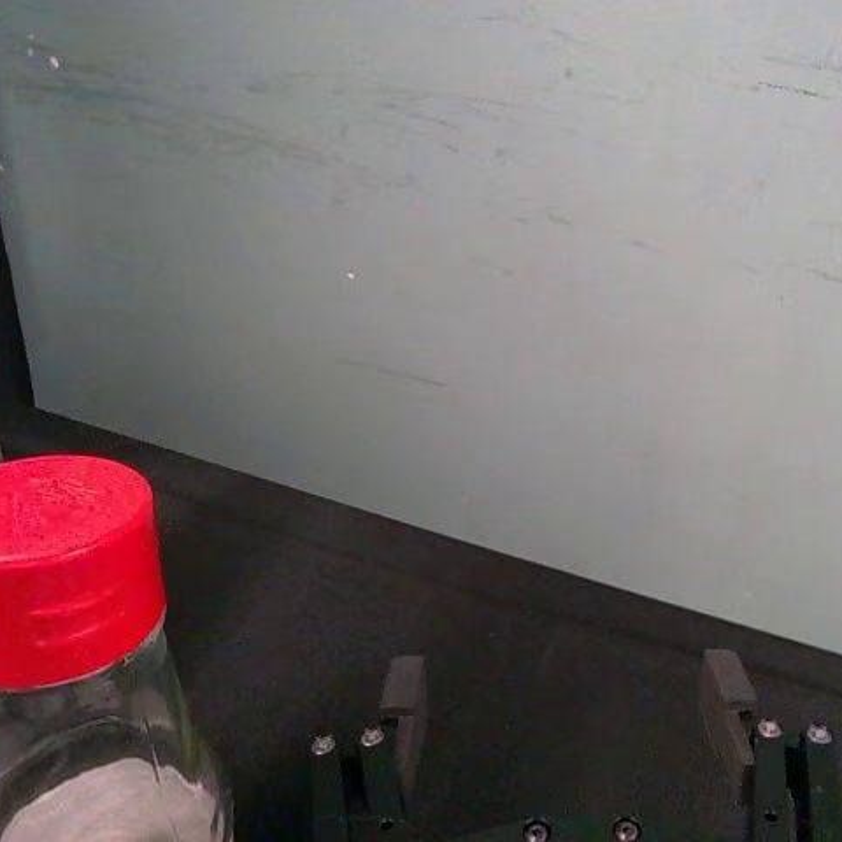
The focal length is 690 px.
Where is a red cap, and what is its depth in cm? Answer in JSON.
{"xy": [58, 577], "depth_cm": 8.9}
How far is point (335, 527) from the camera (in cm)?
38.2
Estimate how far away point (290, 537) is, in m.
0.368
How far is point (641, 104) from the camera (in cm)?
54.5
